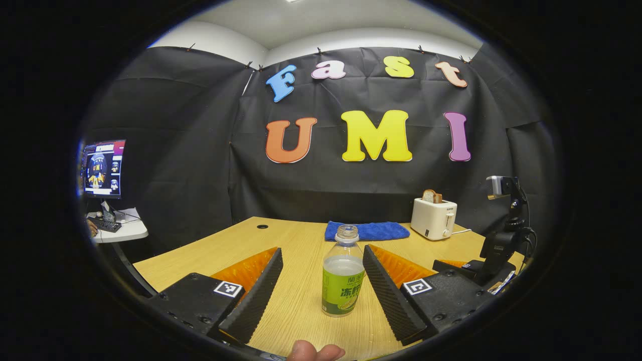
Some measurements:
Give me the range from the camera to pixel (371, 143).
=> approx. 64.4 centimeters
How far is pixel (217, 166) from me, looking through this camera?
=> approx. 77.1 centimeters
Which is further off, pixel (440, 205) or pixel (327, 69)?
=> pixel (327, 69)
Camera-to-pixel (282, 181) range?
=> approx. 73.0 centimeters
